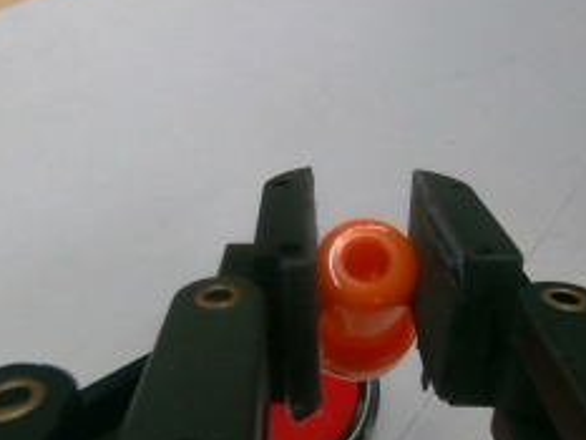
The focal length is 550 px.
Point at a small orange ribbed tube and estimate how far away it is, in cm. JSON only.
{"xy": [365, 257], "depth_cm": 10.4}
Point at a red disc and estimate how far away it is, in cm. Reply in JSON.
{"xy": [303, 438], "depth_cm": 16.6}
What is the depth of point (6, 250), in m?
0.206
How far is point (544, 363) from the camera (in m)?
0.068
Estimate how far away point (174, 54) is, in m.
0.284
